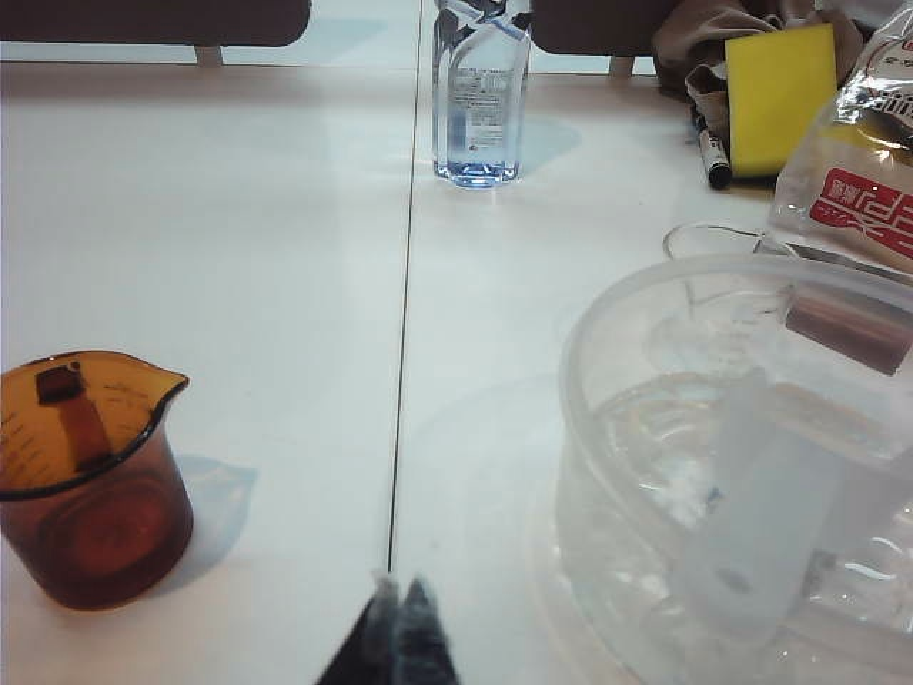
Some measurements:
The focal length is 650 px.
How far left/right must the TCP travel to sit in line with the small amber measuring cup? Use millimetres.
The lateral offset of the small amber measuring cup from the gripper fingertips is 89 mm left.
How far the fingers are from the snack bag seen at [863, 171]? Use millimetres.
The distance from the fingertips to the snack bag is 342 mm.
By how much should the gripper move forward to bring its tips level with the small amber measuring cup? Use millimetres.
The along-axis distance from the fingertips to the small amber measuring cup works out to 61 mm.
